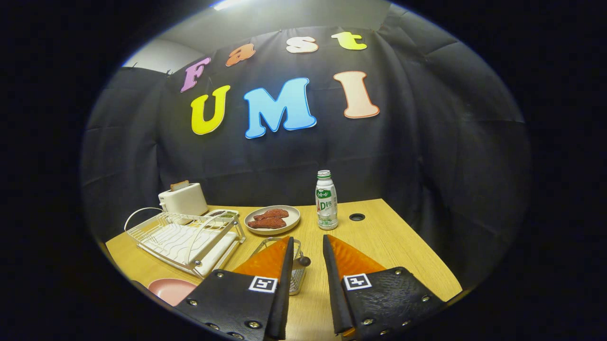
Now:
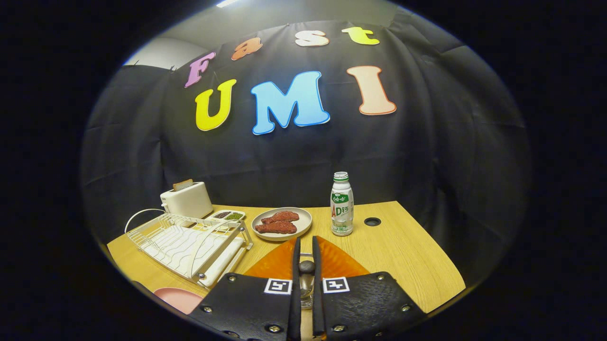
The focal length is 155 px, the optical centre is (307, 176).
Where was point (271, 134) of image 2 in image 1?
[262, 137]
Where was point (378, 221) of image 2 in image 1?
[363, 217]
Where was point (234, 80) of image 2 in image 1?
[228, 86]
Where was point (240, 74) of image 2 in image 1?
[234, 80]
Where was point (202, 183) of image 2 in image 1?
[197, 184]
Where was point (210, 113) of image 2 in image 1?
[205, 118]
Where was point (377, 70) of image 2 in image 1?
[362, 75]
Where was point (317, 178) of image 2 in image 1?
[306, 178]
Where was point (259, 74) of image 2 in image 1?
[252, 80]
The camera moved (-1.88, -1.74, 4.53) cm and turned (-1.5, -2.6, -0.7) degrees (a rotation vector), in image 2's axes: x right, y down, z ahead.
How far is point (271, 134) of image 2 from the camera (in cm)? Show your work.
In image 1: (262, 137)
Lens distortion: too large to triangulate
Depth ≈ 63.7 cm
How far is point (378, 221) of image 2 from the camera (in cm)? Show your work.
In image 1: (363, 217)
Lens distortion: too large to triangulate
Depth ≈ 45.1 cm
